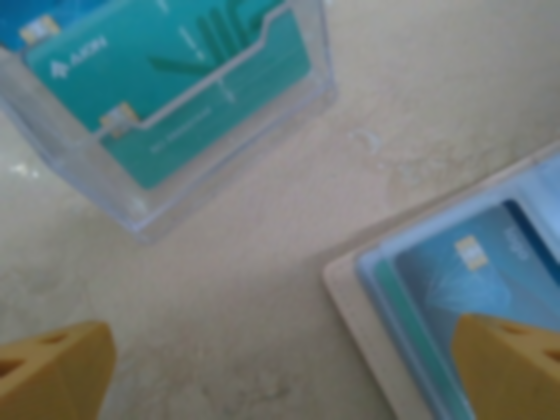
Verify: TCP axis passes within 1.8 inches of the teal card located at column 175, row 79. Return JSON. {"value": false}
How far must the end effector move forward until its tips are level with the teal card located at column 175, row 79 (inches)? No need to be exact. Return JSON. {"value_in": 2}
